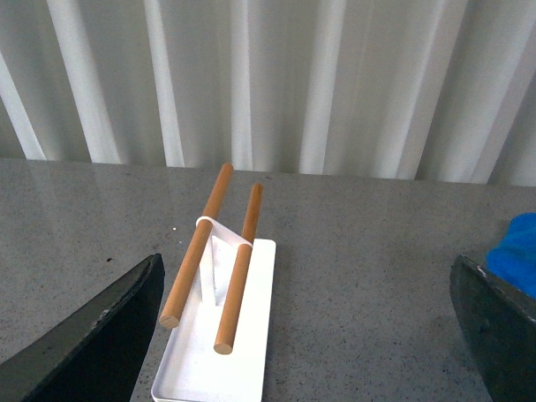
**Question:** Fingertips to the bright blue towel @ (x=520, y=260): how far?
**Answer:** Estimated at 43.1cm.

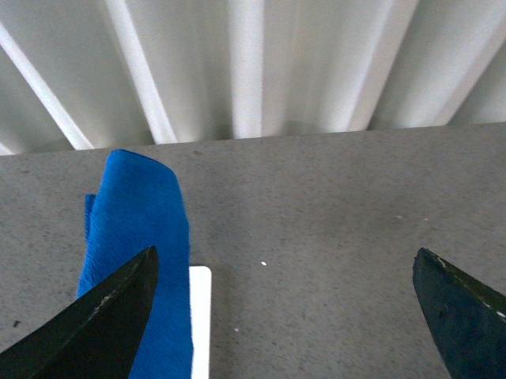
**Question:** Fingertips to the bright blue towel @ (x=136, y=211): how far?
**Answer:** Estimated at 21.8cm.

